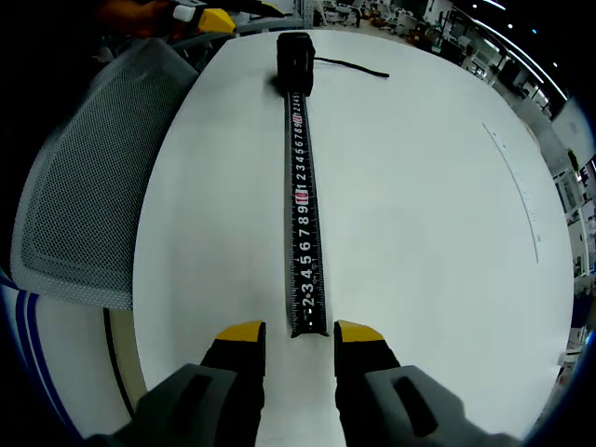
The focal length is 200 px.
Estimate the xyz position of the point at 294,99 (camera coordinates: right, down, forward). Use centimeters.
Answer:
(-0.8, -15.9, 20.0)

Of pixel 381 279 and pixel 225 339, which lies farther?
pixel 381 279

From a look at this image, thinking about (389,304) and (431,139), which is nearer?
(389,304)

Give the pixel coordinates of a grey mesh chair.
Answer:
(85,196)

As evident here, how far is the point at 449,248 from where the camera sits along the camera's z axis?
153mm

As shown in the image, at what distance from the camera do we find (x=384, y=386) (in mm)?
47

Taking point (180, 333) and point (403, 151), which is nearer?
point (180, 333)

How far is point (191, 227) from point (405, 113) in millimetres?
299

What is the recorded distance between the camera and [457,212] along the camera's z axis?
16.5 cm

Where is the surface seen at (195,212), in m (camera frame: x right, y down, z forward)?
(-0.099, -0.016, 0.164)

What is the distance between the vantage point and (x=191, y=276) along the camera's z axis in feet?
0.48

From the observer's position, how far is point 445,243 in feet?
0.51

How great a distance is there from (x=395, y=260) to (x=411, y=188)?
0.251ft

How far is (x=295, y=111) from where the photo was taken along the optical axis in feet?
0.63

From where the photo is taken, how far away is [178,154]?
0.617ft

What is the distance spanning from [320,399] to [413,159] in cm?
25.0

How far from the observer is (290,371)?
0.12 metres

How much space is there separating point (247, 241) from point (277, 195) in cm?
4.8
